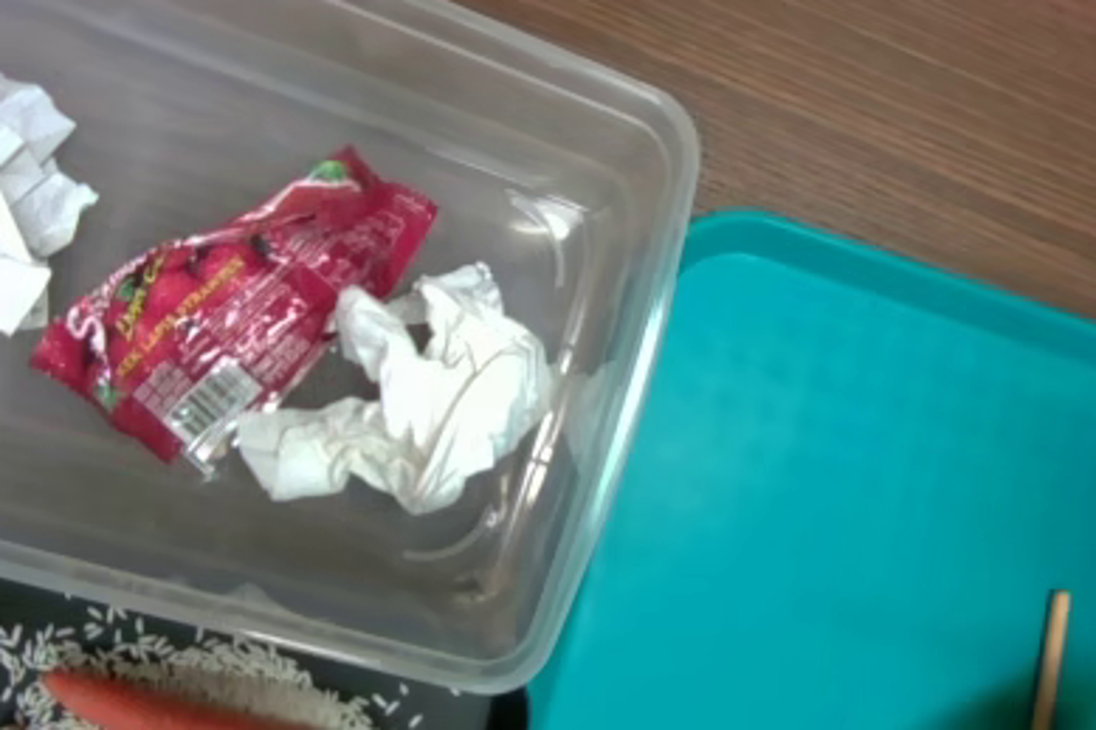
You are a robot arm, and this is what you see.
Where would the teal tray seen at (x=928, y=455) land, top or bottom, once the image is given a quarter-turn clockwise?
bottom

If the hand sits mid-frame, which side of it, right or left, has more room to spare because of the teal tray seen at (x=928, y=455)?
left

